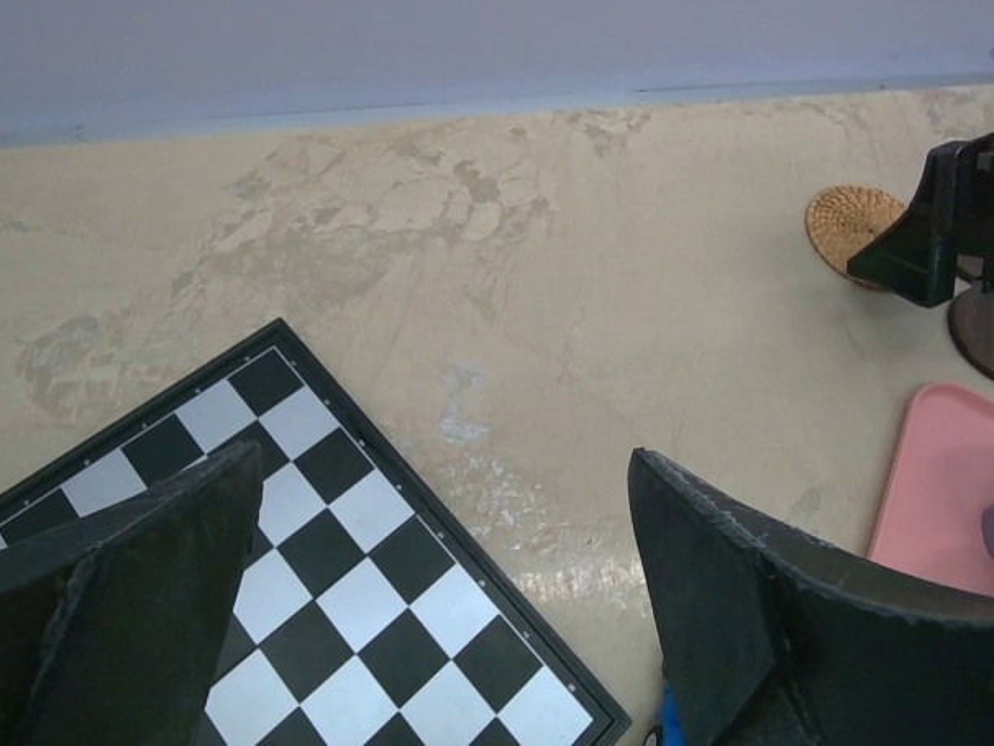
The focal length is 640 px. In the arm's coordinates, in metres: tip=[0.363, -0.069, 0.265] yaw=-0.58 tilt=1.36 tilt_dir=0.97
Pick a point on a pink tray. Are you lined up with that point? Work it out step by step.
Pink tray: pixel (940, 482)
Going straight down, the gripper lands at: (431, 610)
Error right in the picture ≈ 0.344 m
Error up in the picture ≈ 0.084 m
Picture right, in the arm's axes = (cos(yaw), sin(yaw)) = (cos(-0.58), sin(-0.58)) = (0.836, -0.548)
Picture up, in the arm's axes = (-sin(yaw), cos(yaw)) = (0.548, 0.836)
Move = error right × picture right + error up × picture up = 0.344 × (0.836, -0.548) + 0.084 × (0.548, 0.836) = (0.334, -0.118) m
Target = tip + move = (0.363, -0.069) + (0.334, -0.118) = (0.697, -0.187) m
Length of the move = √(0.334² + (-0.118)²) = 0.354 m
Lined up (within 0.02 m)? 0.354 ≥ 0.02, so no
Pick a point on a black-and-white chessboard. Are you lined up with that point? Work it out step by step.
Black-and-white chessboard: pixel (379, 632)
Going straight down, the gripper lands at: (431, 610)
Error right in the picture ≈ -0.027 m
Error up in the picture ≈ -0.012 m
Picture right, in the arm's axes = (cos(yaw), sin(yaw)) = (cos(-0.58), sin(-0.58)) = (0.836, -0.548)
Picture up, in the arm's axes = (-sin(yaw), cos(yaw)) = (0.548, 0.836)
Move = error right × picture right + error up × picture up = -0.027 × (0.836, -0.548) + (-0.012) × (0.548, 0.836) = (-0.029, 0.005) m
Target = tip + move = (0.363, -0.069) + (-0.029, 0.005) = (0.334, -0.064) m
Length of the move = √((-0.029)² + 0.005²) = 0.029 m
Lined up (within 0.02 m)? 0.029 ≥ 0.02, so no
